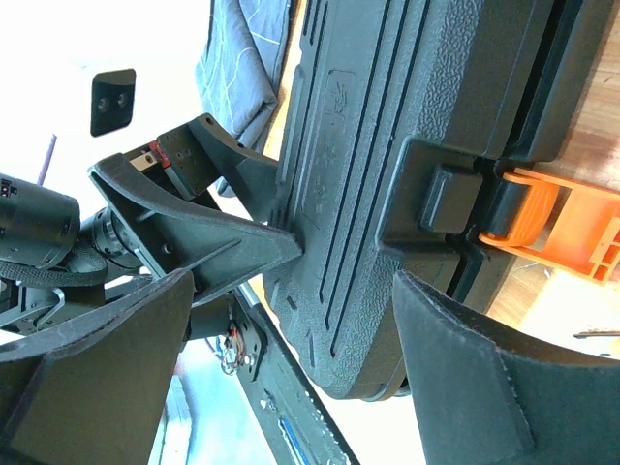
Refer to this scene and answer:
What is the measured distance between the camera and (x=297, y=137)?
22.6 cm

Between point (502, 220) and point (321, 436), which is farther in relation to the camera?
point (321, 436)

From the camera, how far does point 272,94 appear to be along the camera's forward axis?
37.7 centimetres

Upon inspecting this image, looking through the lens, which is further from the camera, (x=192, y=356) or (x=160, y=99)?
(x=192, y=356)

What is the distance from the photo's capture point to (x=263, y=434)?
1.448 ft

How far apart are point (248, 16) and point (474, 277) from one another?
384 mm

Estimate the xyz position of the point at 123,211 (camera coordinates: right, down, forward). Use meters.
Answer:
(-0.103, -0.010, 0.210)

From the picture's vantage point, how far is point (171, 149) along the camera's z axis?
0.270 meters

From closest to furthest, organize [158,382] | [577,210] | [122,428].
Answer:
[122,428] < [158,382] < [577,210]

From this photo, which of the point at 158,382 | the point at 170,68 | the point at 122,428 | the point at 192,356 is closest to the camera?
the point at 122,428

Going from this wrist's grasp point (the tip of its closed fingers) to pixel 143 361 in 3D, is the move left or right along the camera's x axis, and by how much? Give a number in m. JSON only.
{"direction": "left", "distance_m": 0.040}

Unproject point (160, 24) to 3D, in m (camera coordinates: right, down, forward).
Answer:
(-0.225, -0.314, 0.571)

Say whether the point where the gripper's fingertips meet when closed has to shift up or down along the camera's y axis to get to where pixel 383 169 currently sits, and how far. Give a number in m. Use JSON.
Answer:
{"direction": "up", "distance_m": 0.045}

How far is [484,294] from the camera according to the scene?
0.179 metres

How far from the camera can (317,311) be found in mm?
214

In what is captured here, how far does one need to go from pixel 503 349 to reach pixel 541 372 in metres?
0.017

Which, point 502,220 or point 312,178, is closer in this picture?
point 502,220

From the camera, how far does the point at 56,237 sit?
255mm

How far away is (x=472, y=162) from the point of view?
0.155 m

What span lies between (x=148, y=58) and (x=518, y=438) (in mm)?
669

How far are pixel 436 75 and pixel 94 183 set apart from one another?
0.180 metres

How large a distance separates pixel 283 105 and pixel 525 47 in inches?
10.99

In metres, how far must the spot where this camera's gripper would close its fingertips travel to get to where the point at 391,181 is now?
0.057

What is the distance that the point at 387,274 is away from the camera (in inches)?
6.47

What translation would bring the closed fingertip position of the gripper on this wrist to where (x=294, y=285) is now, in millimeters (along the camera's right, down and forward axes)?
(-2, 15, 89)

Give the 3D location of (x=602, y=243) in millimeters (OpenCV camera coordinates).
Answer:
(108, 5, 136)

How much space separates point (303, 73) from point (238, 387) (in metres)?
0.428
